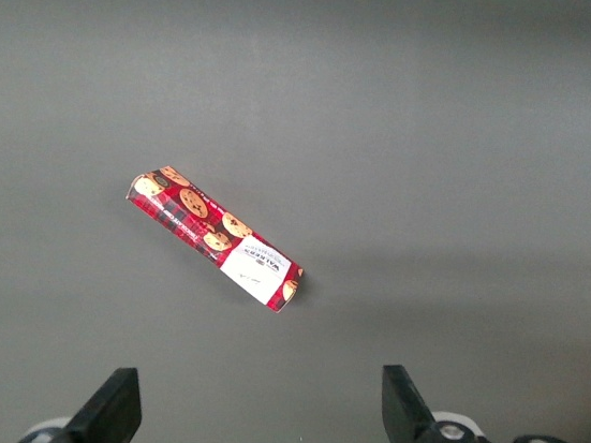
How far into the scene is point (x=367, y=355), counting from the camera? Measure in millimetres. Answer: 611 millimetres.
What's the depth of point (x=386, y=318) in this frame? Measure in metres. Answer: 0.598 metres.
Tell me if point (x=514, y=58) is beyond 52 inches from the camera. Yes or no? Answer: No.
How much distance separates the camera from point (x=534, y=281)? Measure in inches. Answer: 23.2 inches.
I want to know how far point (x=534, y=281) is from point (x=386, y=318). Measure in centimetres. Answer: 21.5 centimetres.
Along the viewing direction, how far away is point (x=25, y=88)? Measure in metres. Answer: 0.532 metres.
